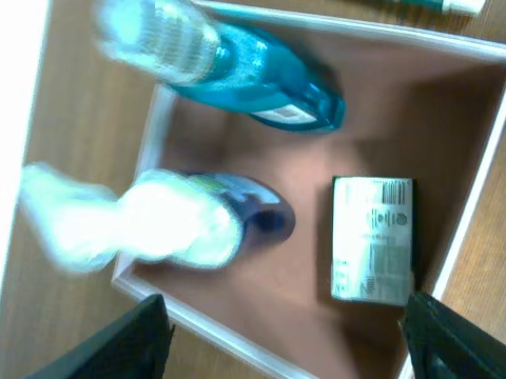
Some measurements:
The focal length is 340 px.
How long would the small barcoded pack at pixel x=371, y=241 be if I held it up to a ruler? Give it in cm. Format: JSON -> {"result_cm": 8.6}
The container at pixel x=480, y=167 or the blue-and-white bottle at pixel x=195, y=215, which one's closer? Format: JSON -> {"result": "container"}
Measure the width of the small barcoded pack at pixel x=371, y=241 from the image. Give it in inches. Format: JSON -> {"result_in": 2.1}
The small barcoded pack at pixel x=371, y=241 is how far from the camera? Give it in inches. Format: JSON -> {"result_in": 9.3}
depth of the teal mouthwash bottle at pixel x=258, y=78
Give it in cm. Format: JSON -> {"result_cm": 15.0}
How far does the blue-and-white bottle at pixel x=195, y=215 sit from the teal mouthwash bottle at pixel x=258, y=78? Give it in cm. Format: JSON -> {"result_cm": 8.3}
